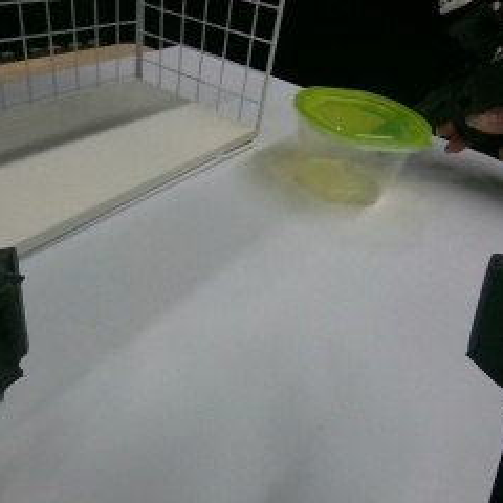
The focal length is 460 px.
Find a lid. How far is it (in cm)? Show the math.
Location: (361, 118)
Edges: (295, 97), (431, 142)
Size in pixels = √((431 - 295)² + (142 - 97)²) = 143 px
Physical size ≈ 10.7 cm
Depth = focal length · physical size / size in pixels = 460 · 10.7 / 143 = 34.4 cm
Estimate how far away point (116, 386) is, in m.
0.205
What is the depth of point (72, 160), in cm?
32.8
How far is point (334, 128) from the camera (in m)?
0.330
